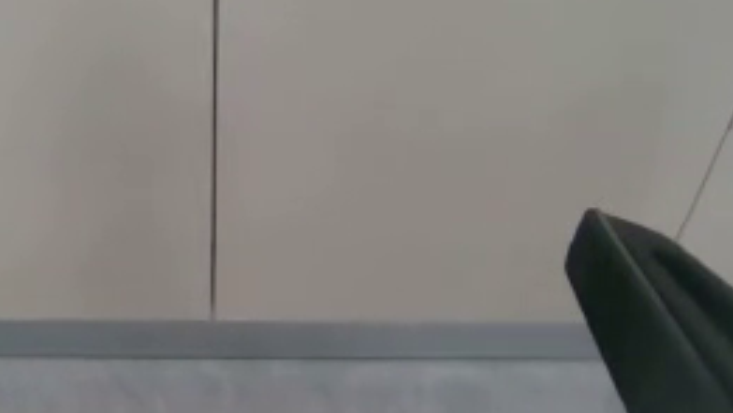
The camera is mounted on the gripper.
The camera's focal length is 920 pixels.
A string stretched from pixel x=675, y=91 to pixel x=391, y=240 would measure 26.1 centimeters.
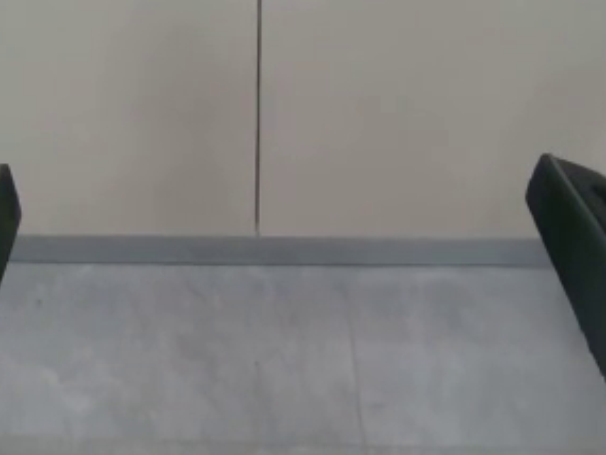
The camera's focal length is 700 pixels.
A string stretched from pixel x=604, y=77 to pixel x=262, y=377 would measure 54.4 centimeters.
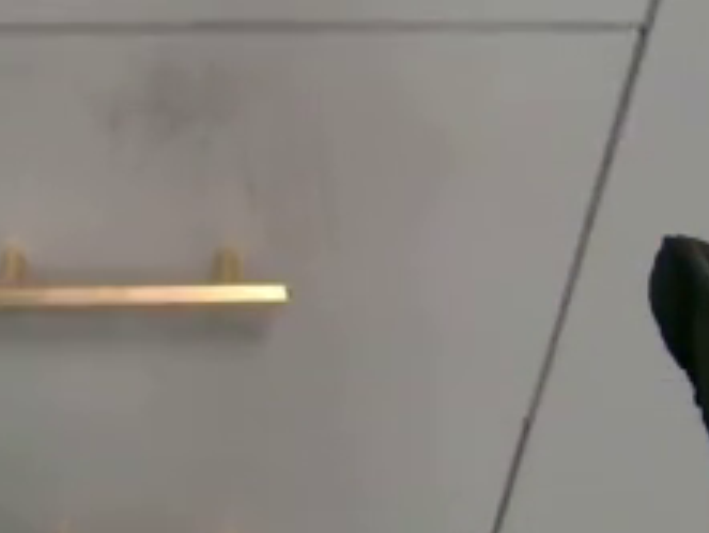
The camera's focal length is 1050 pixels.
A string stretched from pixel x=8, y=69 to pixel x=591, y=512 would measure 47.1 centimeters.
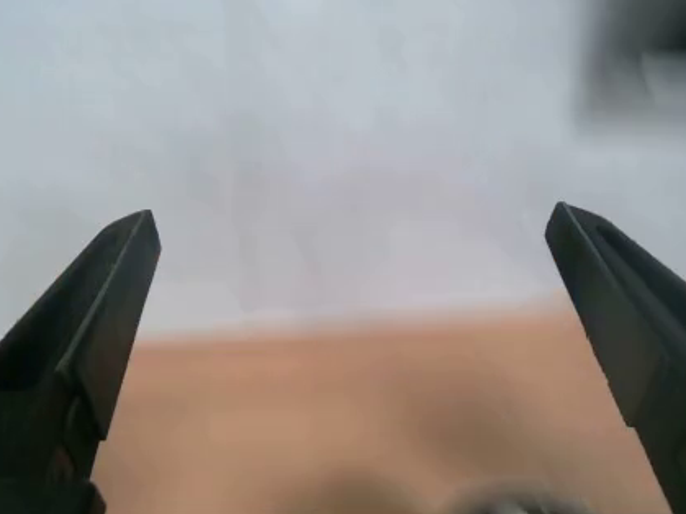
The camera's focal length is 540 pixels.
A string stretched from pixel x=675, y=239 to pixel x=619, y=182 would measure 18.8 centimeters.
